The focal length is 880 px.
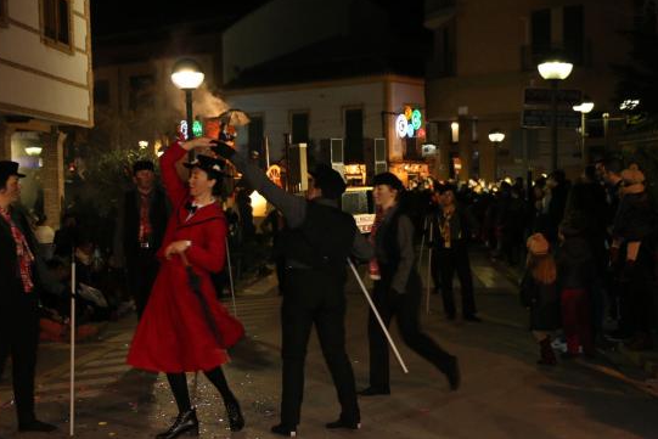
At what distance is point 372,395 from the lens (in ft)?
24.6

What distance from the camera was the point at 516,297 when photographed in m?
14.0

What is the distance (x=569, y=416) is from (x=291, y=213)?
2.81 m

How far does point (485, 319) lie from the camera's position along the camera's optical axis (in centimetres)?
1176

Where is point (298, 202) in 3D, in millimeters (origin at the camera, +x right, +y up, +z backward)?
(-209, 117, -6019)

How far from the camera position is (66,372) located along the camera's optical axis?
8.55m

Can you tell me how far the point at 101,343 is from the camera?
33.6 ft

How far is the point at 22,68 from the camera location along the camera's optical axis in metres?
15.1

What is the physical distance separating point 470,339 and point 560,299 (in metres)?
1.69

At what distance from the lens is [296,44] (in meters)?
50.1

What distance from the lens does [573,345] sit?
8992 mm

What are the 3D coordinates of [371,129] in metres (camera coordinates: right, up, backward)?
(2.19, 4.63, -45.00)

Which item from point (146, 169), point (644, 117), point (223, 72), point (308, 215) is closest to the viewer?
point (308, 215)

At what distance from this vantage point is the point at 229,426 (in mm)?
6588

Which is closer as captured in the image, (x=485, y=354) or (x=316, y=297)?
(x=316, y=297)

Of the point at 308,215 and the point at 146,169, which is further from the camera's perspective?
the point at 146,169

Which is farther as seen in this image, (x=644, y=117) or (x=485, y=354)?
(x=644, y=117)

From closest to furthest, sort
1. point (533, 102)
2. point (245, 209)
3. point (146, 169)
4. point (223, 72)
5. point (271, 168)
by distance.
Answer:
1. point (146, 169)
2. point (533, 102)
3. point (245, 209)
4. point (271, 168)
5. point (223, 72)

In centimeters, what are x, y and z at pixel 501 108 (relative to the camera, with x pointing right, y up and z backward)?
(661, 423, -3351)

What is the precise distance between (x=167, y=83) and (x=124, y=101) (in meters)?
3.80

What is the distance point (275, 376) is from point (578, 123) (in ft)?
31.0

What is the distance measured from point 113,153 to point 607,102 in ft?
58.0

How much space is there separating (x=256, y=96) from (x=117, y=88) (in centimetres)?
864
